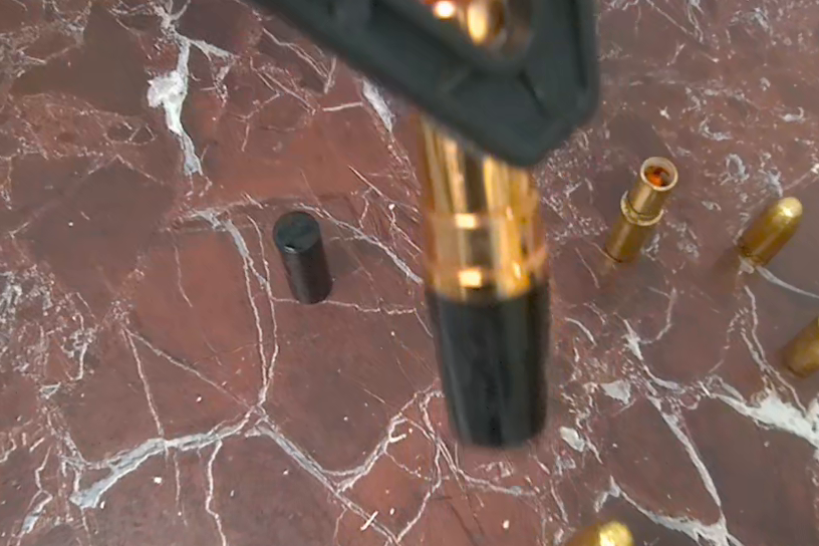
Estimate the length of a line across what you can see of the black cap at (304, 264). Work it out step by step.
Actual span ~ 4.5 cm
Endpoints: (291, 211), (314, 304)
Span in the image = sqrt((314 - 291)**2 + (304 - 211)**2) = 96 px
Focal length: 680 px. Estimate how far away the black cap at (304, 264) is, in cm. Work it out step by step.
Distance = focal length * actual span / span in the image = 680 * 4.5 / 96 = 31.9 cm
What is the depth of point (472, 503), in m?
0.295
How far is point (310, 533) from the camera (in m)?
0.286
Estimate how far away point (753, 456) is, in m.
0.311
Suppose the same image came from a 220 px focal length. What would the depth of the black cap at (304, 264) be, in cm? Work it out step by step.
Distance = focal length * actual span / span in the image = 220 * 4.5 / 96 = 10.3 cm
